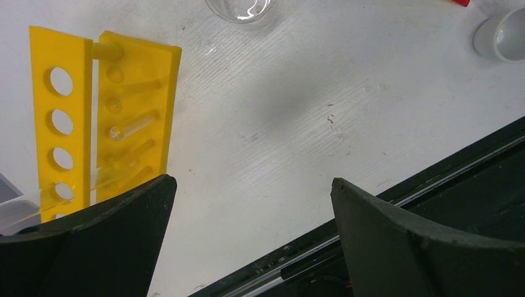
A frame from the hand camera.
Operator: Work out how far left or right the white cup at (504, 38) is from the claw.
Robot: Seen from the wrist camera, the white cup at (504, 38) is offset from the fingertips by 22.5cm to the right.
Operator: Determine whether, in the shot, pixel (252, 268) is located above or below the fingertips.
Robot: In the shot, pixel (252, 268) is below the fingertips.
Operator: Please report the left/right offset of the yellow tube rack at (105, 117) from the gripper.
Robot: The arm's lateral step to align the jaws with the yellow tube rack at (105, 117) is 16.2cm to the left.
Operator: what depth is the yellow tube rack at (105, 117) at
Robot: The yellow tube rack at (105, 117) lies at roughly 28.3cm from the camera.
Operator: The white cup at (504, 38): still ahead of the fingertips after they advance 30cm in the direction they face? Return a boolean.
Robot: false
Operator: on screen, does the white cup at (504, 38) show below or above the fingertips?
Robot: The white cup at (504, 38) appears above the fingertips in the camera image.
